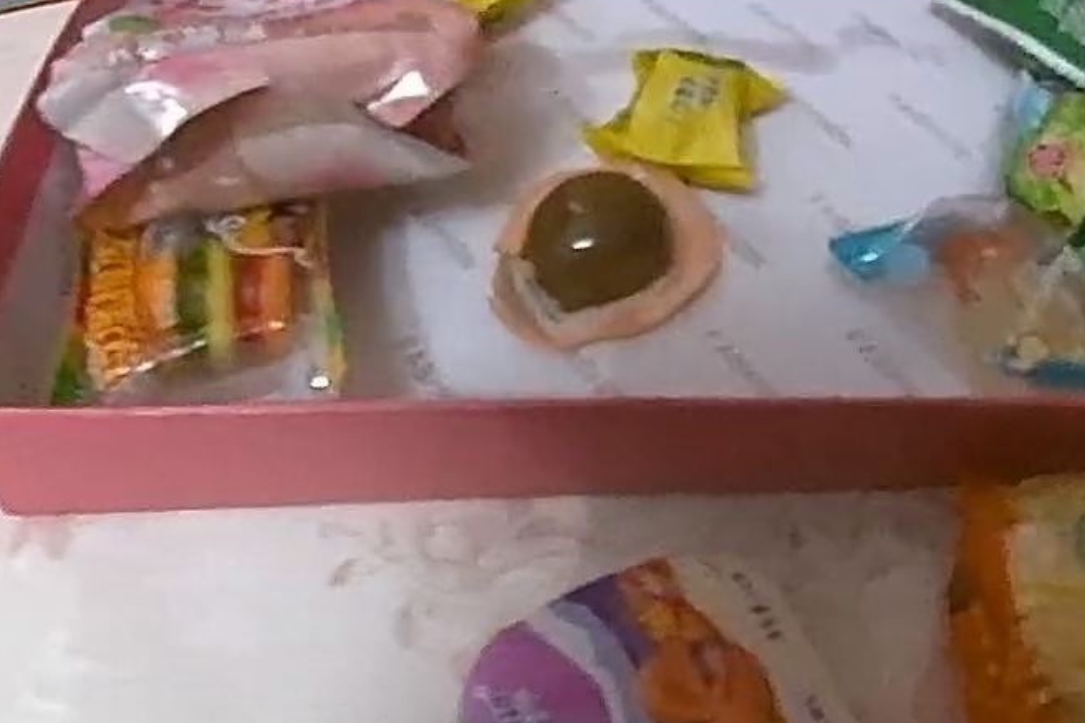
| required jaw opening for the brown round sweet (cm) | 2.7 |
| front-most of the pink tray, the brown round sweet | pink tray |
